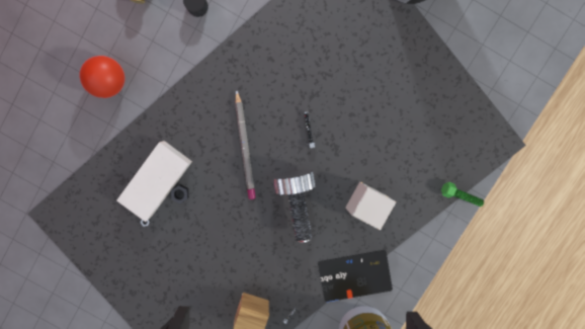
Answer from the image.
In a straight line, how far is the block seen at (369, 206) from the fingertips?
Options: 43.7cm | 70.3cm | 27.2cm | 17.0cm
27.2cm
quick check: the card left or right of the tool tip
Options: right | left
right
How far must the jaws travel forward to reach the level of the pencil?
Options: 49.1cm | 15.8cm | 86.6cm | 27.9cm
27.9cm
